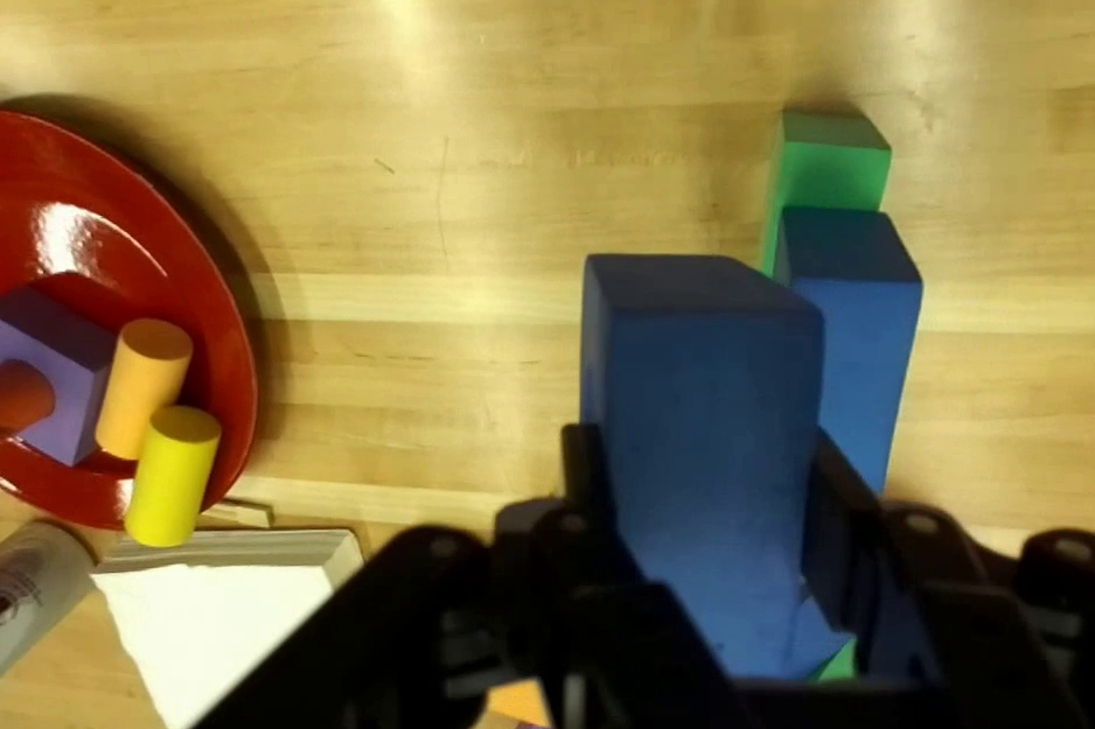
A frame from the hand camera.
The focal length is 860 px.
In terms of distance from the camera, is the plain blue rectangular block at <699, 335> closer or farther than the yellow cylinder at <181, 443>?
[A] closer
[B] farther
[A]
To reach the purple rectangular block at <30, 329> in this image, which way should the glossy red round plate at <5, 207> go vertically?
[A] up
[B] down
[B]
Imagine someone sliding the plain blue rectangular block at <699, 335> over to the yellow cylinder. Right or left, in the image?
[A] left
[B] right
[A]
